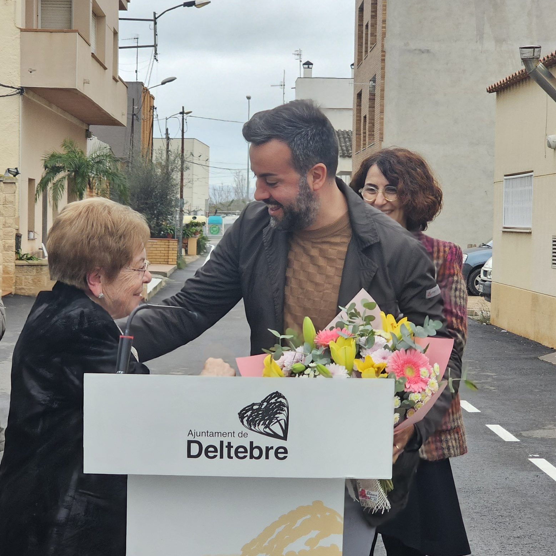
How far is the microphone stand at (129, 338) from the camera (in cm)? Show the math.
Endpoints: (181, 306), (115, 372)
Physical size ≈ 24.0 cm
Size in pixels = √((181 − 115)² + (372 − 306)²) = 93 px
Focal length ≈ 970 px
Distance from the camera = focal length × physical size / size in pixels = 970 × 24.0 / 93 = 250.3 cm
